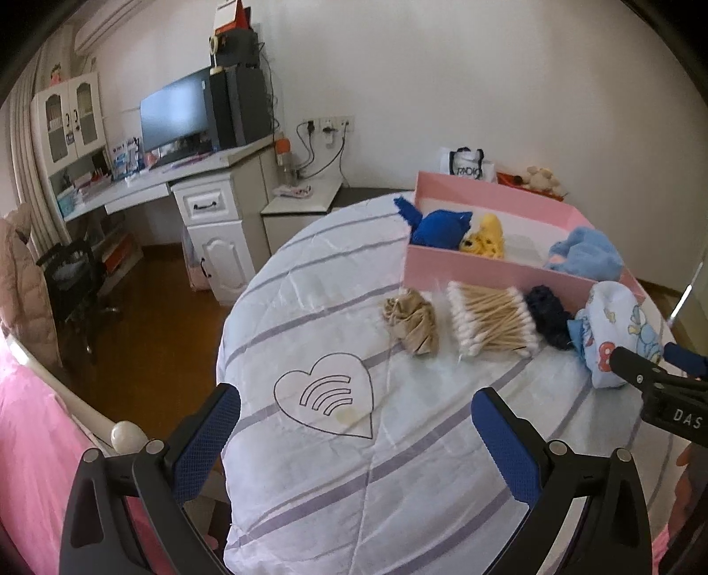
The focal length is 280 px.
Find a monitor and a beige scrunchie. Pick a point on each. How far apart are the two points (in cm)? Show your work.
Monitor: pixel (173, 113), depth: about 96.1 cm
Beige scrunchie: pixel (409, 316), depth: about 20.0 cm
Gap in the image plane: about 147.9 cm
Depth gap = 96.1 - 20.0 = 76.1 cm
Distance = sqrt(gap in the image plane^2 + depth gap^2) = sqrt(147.9^2 + 76.1^2) = 166.3 cm
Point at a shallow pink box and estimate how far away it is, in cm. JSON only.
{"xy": [534, 222], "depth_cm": 37.8}
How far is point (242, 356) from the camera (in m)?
0.206
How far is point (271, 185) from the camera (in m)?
1.181
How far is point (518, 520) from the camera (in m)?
0.102
